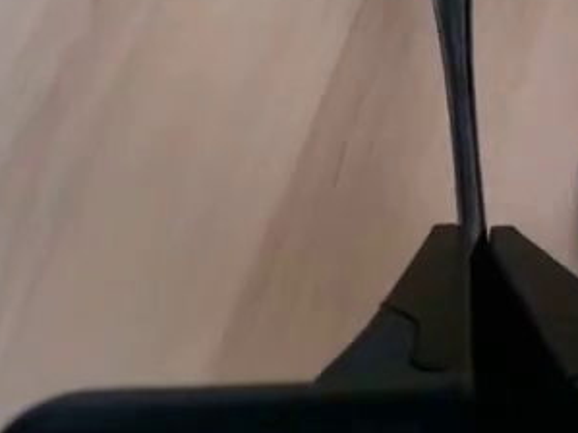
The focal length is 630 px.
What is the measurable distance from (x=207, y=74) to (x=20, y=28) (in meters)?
0.049

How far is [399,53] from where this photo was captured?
16.1 cm

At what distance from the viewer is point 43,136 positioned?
6.73 inches

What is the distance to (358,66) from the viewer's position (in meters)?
0.162

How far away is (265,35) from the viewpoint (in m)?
0.165

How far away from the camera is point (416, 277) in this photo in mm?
83

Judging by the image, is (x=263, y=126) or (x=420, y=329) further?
(x=263, y=126)

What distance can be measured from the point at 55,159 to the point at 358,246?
0.079 m

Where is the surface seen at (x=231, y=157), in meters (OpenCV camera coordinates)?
(-0.014, -0.015, 0.166)

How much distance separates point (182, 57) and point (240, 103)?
0.019m

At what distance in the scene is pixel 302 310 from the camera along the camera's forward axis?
16.4cm

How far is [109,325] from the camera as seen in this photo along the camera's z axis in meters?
0.169

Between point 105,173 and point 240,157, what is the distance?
0.111 feet

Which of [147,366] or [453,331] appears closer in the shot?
[453,331]

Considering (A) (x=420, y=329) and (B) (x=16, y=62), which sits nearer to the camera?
(A) (x=420, y=329)

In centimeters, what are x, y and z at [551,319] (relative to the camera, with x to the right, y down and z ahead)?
(3.0, 1.2, 6.9)

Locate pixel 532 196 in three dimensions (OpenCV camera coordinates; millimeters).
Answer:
(64, -5, 157)

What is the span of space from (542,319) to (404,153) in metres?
0.096

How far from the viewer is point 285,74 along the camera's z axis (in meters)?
0.164

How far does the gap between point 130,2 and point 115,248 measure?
2.48 inches

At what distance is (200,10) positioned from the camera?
16.6 cm
